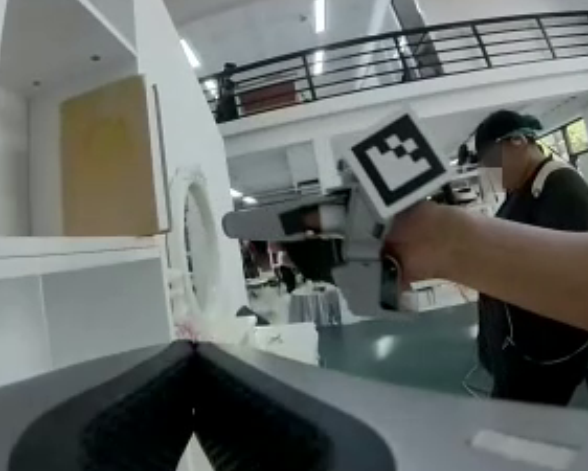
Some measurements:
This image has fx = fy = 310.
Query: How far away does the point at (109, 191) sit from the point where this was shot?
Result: approx. 34.8 cm
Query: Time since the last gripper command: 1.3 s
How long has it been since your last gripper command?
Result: It has been 1.3 s since the last gripper command.
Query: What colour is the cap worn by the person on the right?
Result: The cap is black.
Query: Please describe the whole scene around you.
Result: You are in a large indoor space with white walls, strip lights and a railed upper level. White shelving with a tan panel stands on the left, and an arm reaches in from the right holding a device with a black and white square marker. Behind it stands a person in dark clothes, on a grey-green floor.
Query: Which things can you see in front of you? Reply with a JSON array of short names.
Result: ["white shelving unit", "tan panel", "oval mirror-like frame", "hand-held gripper device", "black and white square marker", "person", "balcony railing", "ceiling lights"]
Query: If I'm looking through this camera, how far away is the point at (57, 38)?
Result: approx. 29.0 cm
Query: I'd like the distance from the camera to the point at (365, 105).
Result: approx. 406.1 cm
